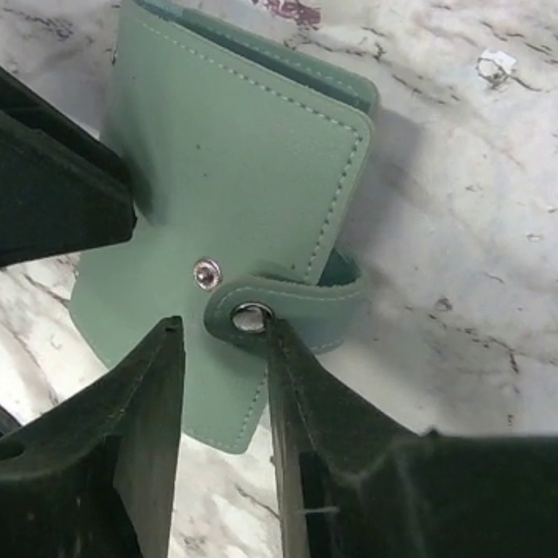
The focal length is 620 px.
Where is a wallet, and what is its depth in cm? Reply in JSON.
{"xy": [241, 134], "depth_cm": 13.8}
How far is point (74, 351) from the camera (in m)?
0.235
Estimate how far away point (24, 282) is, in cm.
23.9
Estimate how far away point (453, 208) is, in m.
0.143
